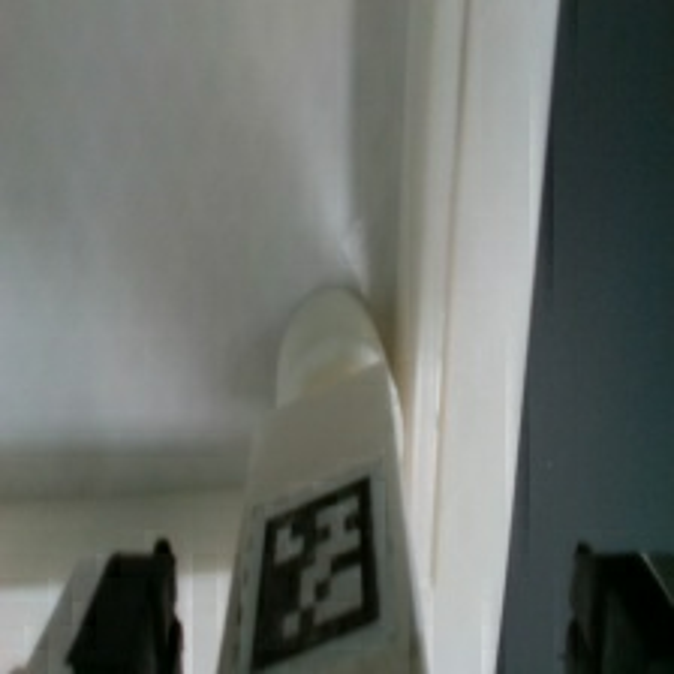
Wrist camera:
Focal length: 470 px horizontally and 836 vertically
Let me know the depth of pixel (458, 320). 12 centimeters.
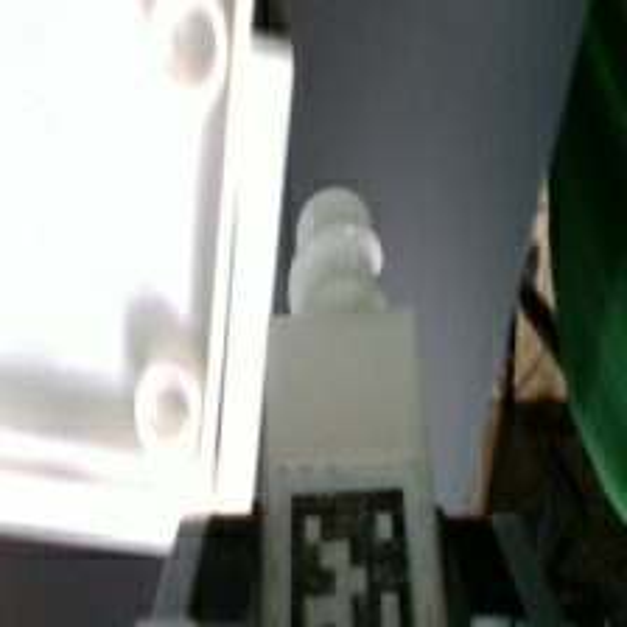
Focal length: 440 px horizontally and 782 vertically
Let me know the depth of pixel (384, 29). 22 centimeters.
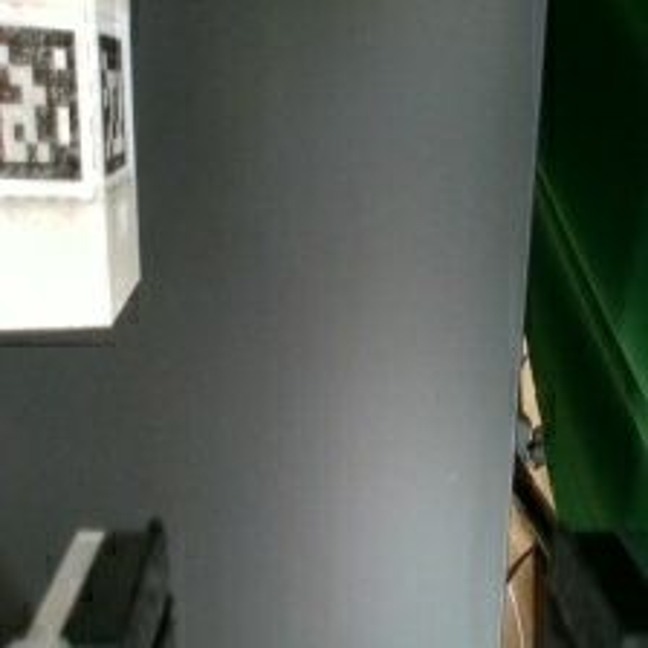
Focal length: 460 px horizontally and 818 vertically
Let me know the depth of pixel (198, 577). 17 centimeters.
